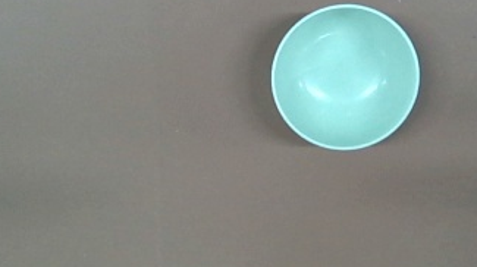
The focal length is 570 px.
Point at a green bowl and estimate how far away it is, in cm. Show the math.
Location: (345, 66)
Edge pixels: (272, 77), (419, 77)
Size in pixels = 419 - 272 = 147 px
True size ≈ 13.6 cm
Depth = focal length × true size / size in pixels = 570 × 13.6 / 147 = 52.7 cm
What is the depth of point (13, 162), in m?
0.586
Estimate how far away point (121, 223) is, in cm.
60.3
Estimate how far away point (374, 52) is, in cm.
55.8
